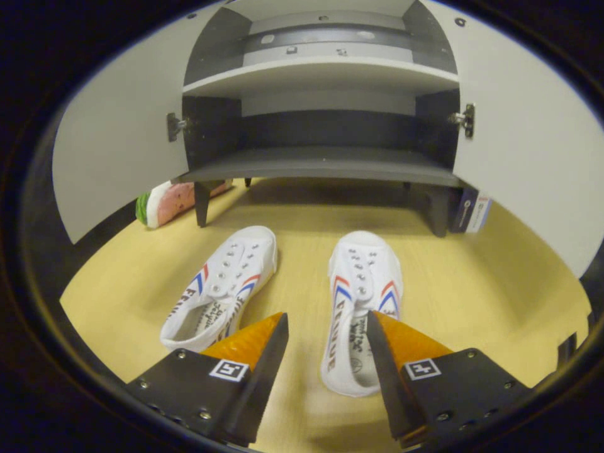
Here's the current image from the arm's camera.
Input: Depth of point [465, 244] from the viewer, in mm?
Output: 279 millimetres.
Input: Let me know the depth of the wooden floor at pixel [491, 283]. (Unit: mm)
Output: 190 millimetres.
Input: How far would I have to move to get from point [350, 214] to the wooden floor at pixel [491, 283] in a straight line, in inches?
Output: 11.7 inches.
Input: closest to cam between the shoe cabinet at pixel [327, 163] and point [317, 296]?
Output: Point [317, 296].
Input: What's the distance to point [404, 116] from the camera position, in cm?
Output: 39.7 centimetres.
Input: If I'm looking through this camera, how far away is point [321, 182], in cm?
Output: 54.3 centimetres.
